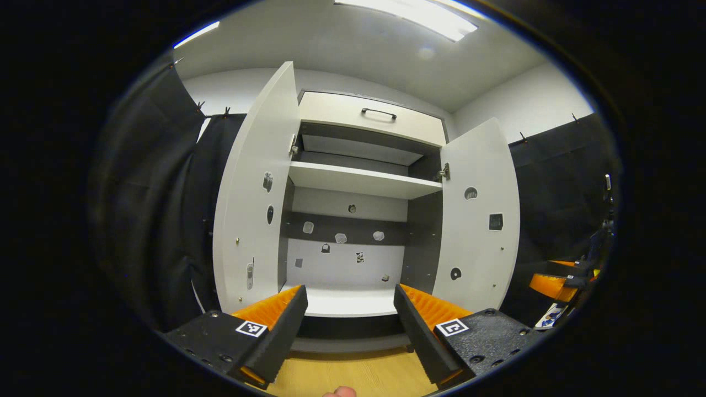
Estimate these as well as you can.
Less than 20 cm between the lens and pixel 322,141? No.
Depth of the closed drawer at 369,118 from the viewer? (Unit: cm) 48.5
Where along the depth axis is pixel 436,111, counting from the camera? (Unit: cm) 191.6
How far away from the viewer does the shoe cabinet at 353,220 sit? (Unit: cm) 73.3
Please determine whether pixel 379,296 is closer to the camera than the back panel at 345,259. Yes.
